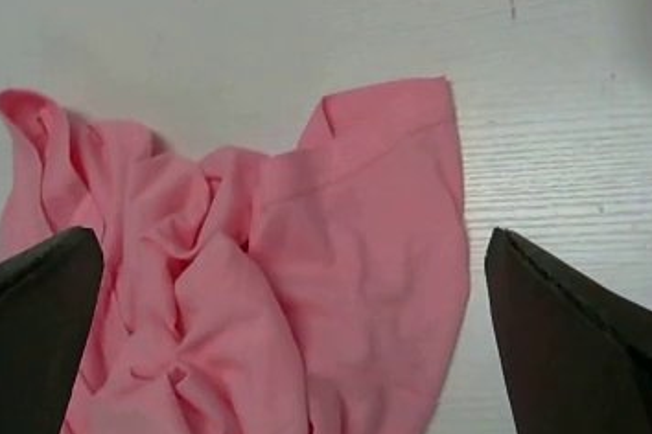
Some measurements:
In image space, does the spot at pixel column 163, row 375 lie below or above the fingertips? below
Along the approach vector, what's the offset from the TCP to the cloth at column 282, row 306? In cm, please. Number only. 8.9
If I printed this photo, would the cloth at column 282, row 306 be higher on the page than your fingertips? no
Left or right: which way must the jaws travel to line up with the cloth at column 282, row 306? left
